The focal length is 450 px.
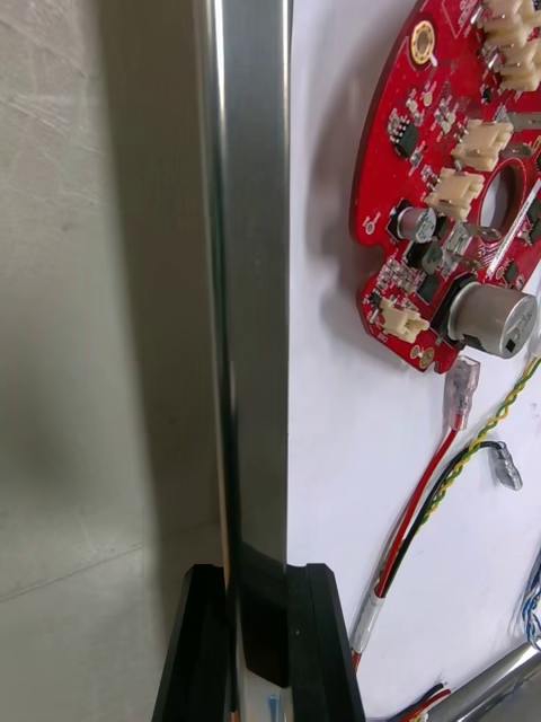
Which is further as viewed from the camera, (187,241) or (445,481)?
(445,481)

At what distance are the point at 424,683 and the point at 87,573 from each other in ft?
0.62

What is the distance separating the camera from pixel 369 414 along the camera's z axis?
12.8cm

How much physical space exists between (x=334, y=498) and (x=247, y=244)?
0.298 feet

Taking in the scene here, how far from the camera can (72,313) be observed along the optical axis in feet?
0.27

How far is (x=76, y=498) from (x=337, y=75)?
4.05 inches

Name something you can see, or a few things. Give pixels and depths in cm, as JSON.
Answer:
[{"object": "red circuit board", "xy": [452, 191], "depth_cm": 9.9}]

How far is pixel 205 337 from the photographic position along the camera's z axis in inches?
3.77

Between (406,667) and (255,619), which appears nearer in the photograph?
(255,619)

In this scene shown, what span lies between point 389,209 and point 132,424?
0.07 m

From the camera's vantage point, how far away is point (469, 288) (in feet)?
0.37

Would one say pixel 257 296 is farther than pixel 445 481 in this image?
No

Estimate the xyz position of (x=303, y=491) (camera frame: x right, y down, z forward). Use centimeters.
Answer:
(1.2, 3.7, 12.6)

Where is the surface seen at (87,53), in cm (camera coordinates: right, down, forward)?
(-2.7, -4.8, 6.9)

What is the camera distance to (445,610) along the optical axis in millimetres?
192

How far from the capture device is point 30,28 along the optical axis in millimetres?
65

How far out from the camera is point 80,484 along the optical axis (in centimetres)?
9.3

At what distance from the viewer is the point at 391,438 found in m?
0.14
